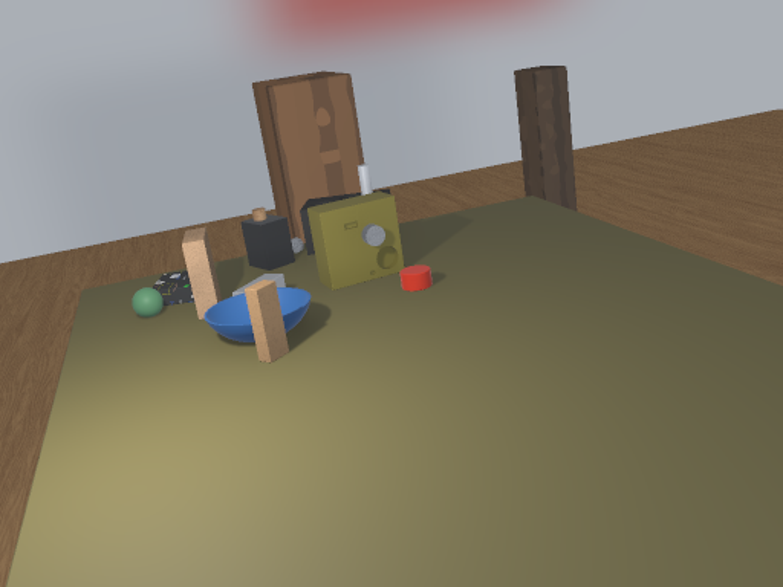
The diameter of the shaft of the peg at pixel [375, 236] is 2.8 cm.
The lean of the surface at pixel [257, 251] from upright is 1 degree.
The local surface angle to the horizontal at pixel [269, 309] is 90 degrees.
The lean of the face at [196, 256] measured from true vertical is 0 degrees.
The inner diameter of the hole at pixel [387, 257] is 3.4 cm.
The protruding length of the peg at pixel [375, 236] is 1.6 cm.
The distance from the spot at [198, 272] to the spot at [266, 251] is 20.3 cm.
